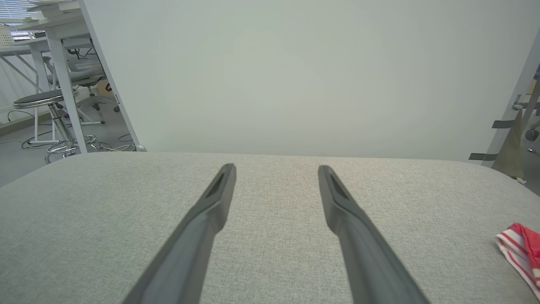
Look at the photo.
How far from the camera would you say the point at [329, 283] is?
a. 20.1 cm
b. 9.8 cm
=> a. 20.1 cm
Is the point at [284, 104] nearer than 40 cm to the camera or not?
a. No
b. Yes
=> a. No
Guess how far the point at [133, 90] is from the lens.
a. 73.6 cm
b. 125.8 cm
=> a. 73.6 cm
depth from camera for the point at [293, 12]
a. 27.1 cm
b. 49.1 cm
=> b. 49.1 cm
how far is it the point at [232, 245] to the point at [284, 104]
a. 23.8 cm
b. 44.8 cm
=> b. 44.8 cm
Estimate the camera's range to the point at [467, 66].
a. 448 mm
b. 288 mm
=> a. 448 mm
